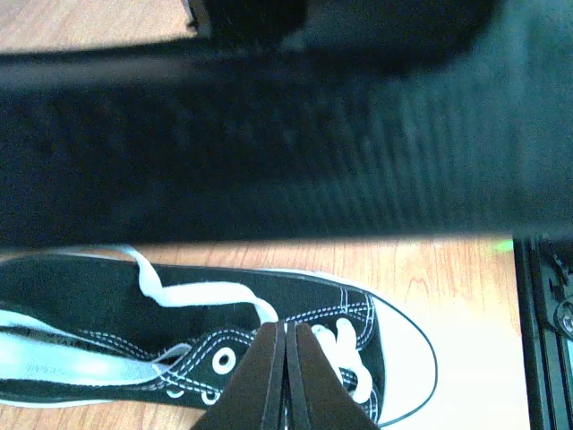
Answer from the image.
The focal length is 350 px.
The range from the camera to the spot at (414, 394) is 20.1 cm.
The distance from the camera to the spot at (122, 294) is 15.7 cm.
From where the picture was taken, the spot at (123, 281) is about 15.9 cm away.
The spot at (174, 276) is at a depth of 17.1 cm.
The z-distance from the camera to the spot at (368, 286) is 26.6 cm.
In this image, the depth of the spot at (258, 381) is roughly 6.3 cm.
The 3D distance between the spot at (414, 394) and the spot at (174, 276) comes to 15.3 cm.
